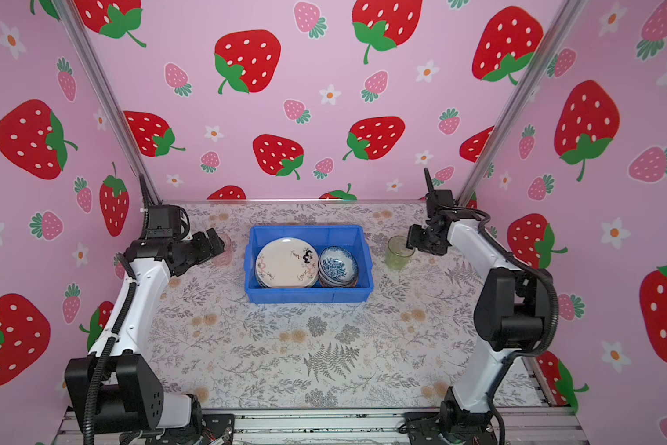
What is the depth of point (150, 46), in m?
0.857
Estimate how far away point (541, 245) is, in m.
0.867
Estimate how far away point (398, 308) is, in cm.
96.4
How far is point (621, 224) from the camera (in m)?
0.662
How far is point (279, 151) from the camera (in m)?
1.110
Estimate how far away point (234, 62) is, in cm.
88.2
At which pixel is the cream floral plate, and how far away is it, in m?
(282, 263), 1.022 m
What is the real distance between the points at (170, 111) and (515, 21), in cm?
96.4
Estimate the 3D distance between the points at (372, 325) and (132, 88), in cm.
98.1
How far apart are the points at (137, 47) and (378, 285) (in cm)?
95.7
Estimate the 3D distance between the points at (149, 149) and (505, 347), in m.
1.117
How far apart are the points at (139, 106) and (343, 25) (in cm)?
63.5
